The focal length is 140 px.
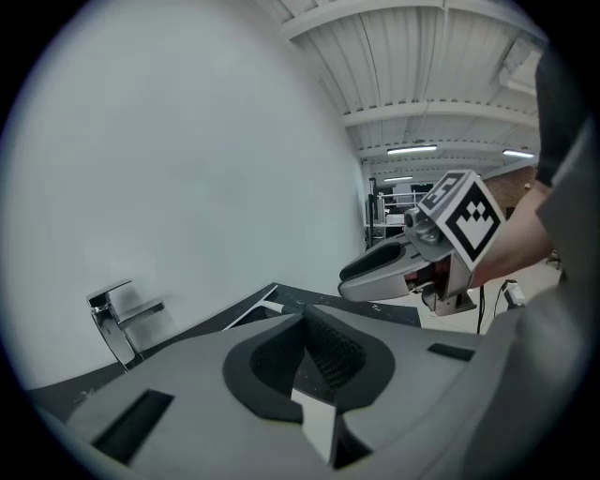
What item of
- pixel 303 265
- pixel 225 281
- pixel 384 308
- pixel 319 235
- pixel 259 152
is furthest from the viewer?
pixel 319 235

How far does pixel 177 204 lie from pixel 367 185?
5.64m

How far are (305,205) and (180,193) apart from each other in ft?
2.17

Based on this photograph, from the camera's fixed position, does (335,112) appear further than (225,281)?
Yes

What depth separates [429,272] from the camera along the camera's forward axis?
107 millimetres

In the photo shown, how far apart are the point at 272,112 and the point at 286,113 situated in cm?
16.4

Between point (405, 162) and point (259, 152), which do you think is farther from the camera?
point (405, 162)

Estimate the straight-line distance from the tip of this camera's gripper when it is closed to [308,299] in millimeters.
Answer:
341

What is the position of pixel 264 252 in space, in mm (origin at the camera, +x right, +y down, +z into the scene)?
(-145, 55, 552)

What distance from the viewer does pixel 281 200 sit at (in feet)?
2.16

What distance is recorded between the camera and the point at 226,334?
0.214 ft

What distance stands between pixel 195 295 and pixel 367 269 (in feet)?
1.38

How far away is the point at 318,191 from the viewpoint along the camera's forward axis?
1.04 metres

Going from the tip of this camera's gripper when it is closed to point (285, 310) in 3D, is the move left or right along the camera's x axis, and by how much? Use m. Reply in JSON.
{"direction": "left", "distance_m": 0.047}

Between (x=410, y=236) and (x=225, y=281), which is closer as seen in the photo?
(x=410, y=236)

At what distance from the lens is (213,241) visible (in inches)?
14.74

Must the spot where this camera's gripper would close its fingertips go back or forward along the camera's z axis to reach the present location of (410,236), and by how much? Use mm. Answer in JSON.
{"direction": "forward", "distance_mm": 35}

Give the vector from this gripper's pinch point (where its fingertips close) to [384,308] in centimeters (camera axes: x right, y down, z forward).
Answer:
(21.5, 13.3, 21.2)

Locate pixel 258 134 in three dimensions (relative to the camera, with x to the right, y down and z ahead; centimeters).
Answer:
(-18.3, -44.8, 51.2)

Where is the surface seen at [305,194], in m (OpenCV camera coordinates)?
(0.025, -0.277, 0.857)

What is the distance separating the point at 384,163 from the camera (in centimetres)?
515.9

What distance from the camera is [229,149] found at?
0.40 m

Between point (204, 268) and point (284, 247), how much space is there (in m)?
0.37

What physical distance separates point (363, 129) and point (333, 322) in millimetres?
4628

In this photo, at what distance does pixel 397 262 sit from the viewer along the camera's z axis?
12.9 cm

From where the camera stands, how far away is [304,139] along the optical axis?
0.88 metres

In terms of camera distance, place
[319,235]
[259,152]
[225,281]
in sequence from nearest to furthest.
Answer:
[225,281]
[259,152]
[319,235]
